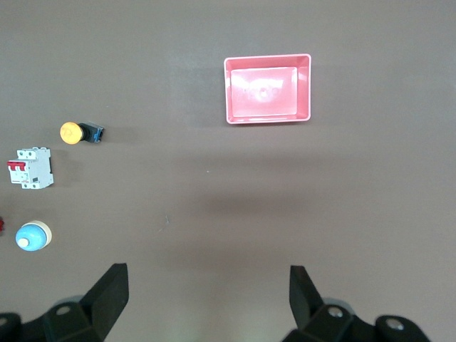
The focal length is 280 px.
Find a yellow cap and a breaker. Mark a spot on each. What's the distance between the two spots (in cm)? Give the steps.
Yellow cap: pixel (72, 133), depth ≈ 47.7 cm
Breaker: pixel (30, 171), depth ≈ 51.5 cm
Offset across the image ≈ 12.1 cm
Depth offset = 51.5 - 47.7 = 3.8 cm
Straight-line distance = √(offset across the image² + depth offset²) = √(12.1² + 3.8²) = 12.7 cm
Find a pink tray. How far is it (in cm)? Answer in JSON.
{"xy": [268, 87], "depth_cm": 52.4}
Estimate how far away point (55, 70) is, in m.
0.531
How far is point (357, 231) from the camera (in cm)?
58.1
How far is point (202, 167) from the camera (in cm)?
56.3
